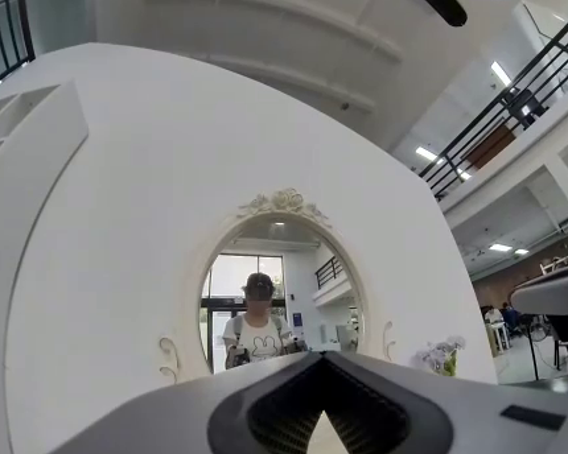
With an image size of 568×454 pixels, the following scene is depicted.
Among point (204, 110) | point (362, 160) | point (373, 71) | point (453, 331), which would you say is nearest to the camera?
point (453, 331)

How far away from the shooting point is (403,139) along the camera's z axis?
13.519 ft

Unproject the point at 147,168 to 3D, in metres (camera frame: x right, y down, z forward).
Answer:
(-0.459, -0.200, 0.617)

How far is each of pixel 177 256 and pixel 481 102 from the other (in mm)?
6158

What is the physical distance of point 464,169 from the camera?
2.47 metres

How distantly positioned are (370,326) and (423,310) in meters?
0.28

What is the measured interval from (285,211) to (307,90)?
4.63 m

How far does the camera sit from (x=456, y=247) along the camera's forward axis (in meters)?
0.91

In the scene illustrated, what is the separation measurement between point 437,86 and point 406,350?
5.17 metres

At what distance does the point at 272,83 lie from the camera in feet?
13.20

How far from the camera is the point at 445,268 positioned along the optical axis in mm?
760

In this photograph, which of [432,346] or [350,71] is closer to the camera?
[432,346]

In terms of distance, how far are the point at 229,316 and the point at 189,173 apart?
46.3 cm

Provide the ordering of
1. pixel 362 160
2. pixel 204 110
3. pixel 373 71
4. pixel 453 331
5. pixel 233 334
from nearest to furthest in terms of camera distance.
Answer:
pixel 233 334, pixel 453 331, pixel 204 110, pixel 362 160, pixel 373 71

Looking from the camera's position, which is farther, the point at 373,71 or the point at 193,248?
the point at 373,71

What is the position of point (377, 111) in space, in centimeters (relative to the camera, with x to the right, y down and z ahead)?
(214.6, -290.4, 420.1)

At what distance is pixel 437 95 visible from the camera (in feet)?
10.18

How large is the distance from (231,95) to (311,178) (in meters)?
0.70

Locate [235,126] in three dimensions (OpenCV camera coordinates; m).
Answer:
(-0.221, -0.445, 0.850)

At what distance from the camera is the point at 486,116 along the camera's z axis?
2023mm

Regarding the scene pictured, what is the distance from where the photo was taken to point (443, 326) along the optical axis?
0.56m

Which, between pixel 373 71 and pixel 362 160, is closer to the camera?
pixel 362 160

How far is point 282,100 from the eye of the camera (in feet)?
3.75
